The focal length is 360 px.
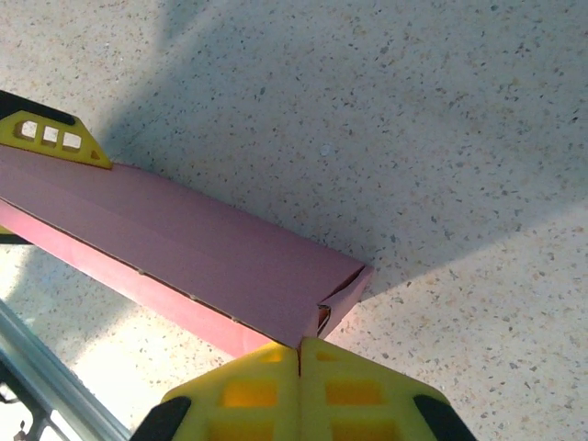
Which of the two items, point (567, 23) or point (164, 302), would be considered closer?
point (164, 302)

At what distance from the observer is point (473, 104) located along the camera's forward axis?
207 mm

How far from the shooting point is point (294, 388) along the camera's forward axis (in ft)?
0.218

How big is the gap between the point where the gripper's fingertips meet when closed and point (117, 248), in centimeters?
7.4

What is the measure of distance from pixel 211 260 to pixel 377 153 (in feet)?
0.463

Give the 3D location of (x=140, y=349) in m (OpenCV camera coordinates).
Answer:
(-0.129, 0.104, 0.296)

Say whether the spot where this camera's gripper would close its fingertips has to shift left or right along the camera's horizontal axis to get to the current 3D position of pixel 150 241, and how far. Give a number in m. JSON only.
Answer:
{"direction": "left", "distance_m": 0.055}

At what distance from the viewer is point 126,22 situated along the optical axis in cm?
29.7

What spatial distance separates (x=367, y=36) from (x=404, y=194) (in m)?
0.104

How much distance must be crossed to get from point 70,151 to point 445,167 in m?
0.220

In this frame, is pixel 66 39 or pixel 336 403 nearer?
pixel 336 403

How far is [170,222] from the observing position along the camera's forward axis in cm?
15.8

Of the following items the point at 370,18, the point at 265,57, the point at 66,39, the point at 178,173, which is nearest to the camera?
the point at 370,18

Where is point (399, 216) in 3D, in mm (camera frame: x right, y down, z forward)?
(64, -5, 223)

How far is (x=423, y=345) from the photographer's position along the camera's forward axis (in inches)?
8.62

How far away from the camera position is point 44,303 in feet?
1.100

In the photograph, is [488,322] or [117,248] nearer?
[117,248]

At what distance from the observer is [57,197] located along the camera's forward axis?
0.145 metres

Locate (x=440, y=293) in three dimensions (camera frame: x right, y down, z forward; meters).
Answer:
(0.087, 0.042, 0.215)

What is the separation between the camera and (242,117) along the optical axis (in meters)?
0.260

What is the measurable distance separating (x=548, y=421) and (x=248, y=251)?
19.2cm

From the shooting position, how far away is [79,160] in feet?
0.689

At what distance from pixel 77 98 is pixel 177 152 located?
4.82 inches

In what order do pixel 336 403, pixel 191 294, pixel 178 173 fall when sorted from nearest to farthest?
pixel 336 403 < pixel 191 294 < pixel 178 173

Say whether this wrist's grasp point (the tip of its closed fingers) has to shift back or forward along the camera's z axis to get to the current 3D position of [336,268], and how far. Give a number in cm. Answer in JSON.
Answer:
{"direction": "forward", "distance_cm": 9.0}

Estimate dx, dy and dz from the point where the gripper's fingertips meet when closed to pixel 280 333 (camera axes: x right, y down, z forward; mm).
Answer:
(-5, -6, 1)

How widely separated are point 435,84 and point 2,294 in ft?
1.415
